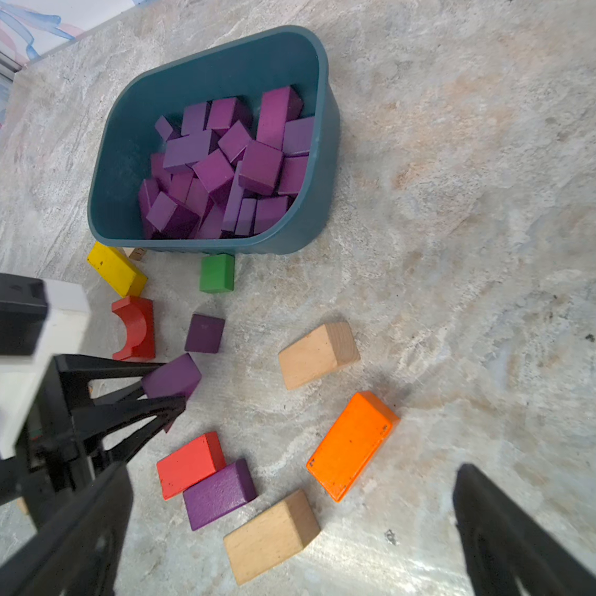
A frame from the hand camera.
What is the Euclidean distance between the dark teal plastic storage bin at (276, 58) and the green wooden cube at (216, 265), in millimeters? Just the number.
173
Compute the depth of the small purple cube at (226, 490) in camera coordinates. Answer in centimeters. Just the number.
28.9
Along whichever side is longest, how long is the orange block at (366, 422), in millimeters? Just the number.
67
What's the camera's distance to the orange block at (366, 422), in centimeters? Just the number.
23.6
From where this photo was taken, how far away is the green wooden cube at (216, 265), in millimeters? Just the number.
337
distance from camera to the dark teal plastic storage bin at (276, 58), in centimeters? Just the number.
28.5
